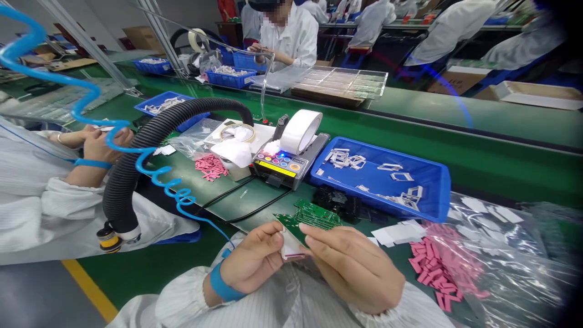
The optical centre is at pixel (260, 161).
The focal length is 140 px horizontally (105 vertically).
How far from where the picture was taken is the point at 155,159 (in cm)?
47.2

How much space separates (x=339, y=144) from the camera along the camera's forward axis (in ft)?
1.315

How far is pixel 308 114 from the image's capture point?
217 mm

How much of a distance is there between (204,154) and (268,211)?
287 millimetres

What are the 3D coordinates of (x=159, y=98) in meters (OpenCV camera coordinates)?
(-0.428, -0.354, 0.601)

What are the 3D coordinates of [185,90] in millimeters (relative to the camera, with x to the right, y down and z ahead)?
(-530, -670, 1000)

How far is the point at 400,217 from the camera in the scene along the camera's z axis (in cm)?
30.9

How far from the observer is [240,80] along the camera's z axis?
2.420ft

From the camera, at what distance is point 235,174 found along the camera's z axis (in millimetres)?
351

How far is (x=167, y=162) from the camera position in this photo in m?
0.467

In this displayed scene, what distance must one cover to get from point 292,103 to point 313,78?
0.184m

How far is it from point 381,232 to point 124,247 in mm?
808

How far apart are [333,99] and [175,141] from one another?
2.227 feet

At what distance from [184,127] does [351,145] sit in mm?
564

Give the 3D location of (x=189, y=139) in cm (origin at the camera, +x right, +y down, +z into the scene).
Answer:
(-20.7, -8.6, 41.4)

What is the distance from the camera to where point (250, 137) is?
1.094 feet

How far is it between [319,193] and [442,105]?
0.791 meters

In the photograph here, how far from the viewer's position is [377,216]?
1.033 ft
